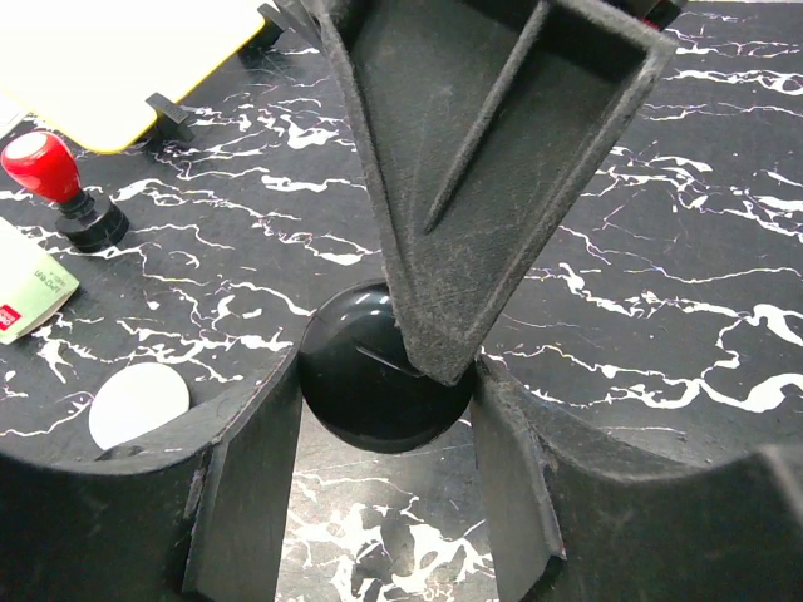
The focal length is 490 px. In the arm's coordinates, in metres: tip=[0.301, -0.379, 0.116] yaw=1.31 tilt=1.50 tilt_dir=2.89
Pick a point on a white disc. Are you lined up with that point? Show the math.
White disc: pixel (146, 395)
Where the gripper would land if lowered vertically: (386, 366)
Offset right in the image ≈ -0.135 m
Offset up in the image ≈ 0.037 m, after correcting for the viewing angle (in raw pixels, the point is below the landing spot)
Image right, in the arm's axes = (cos(yaw), sin(yaw)) = (cos(1.31), sin(1.31)) = (0.258, 0.966)
Image up, in the arm's axes = (-sin(yaw), cos(yaw)) = (-0.966, 0.258)
Move = offset right × image right + offset up × image up = -0.135 × (0.258, 0.966) + 0.037 × (-0.966, 0.258) = (-0.071, -0.121) m
Goal = tip + move = (0.301, -0.379) + (-0.071, -0.121) = (0.230, -0.500) m
Length of the move = √((-0.071)² + (-0.121)²) = 0.140 m
Lined up (within 0.02 m)? 0.140 ≥ 0.02, so no
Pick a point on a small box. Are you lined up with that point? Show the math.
Small box: pixel (34, 282)
Where the gripper would land if lowered vertically: (386, 366)
Offset right in the image ≈ -0.224 m
Offset up in the image ≈ 0.109 m
Image right, in the arm's axes = (cos(yaw), sin(yaw)) = (cos(1.31), sin(1.31)) = (0.258, 0.966)
Image up, in the arm's axes = (-sin(yaw), cos(yaw)) = (-0.966, 0.258)
Move = offset right × image right + offset up × image up = -0.224 × (0.258, 0.966) + 0.109 × (-0.966, 0.258) = (-0.163, -0.188) m
Goal = tip + move = (0.301, -0.379) + (-0.163, -0.188) = (0.138, -0.567) m
Length of the move = √((-0.163)² + (-0.188)²) = 0.249 m
Lined up (within 0.02 m)? 0.249 ≥ 0.02, so no
